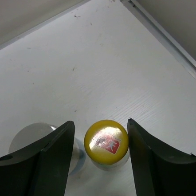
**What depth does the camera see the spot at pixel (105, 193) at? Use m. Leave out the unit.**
0.280

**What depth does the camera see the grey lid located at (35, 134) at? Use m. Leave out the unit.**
0.170

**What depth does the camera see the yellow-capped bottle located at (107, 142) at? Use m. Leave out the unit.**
0.123

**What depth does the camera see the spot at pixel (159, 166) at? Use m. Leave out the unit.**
0.059

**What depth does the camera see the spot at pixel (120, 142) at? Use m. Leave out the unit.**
0.122

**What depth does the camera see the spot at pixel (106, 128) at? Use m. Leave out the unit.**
0.127

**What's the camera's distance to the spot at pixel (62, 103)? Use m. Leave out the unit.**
0.341

